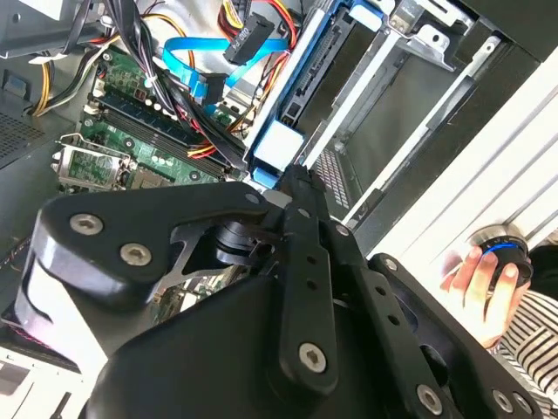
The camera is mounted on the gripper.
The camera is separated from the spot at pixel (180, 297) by 450 mm.
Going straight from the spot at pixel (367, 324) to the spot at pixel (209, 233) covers 54 mm.
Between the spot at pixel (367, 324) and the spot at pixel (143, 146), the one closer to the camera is the spot at pixel (367, 324).
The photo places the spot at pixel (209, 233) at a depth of 109 mm.
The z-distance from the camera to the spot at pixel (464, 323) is 421 mm.
